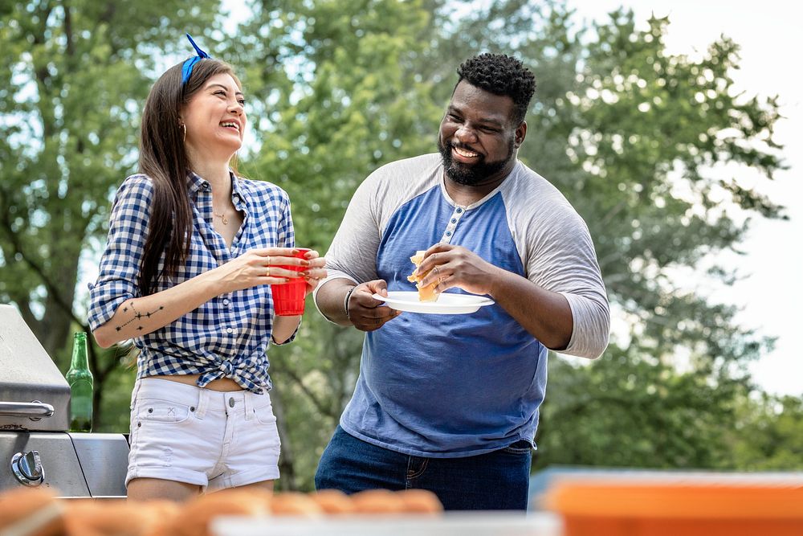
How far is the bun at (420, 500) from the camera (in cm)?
226.9
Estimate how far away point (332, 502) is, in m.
2.302
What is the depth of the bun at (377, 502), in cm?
228.5
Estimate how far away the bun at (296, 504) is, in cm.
219.4
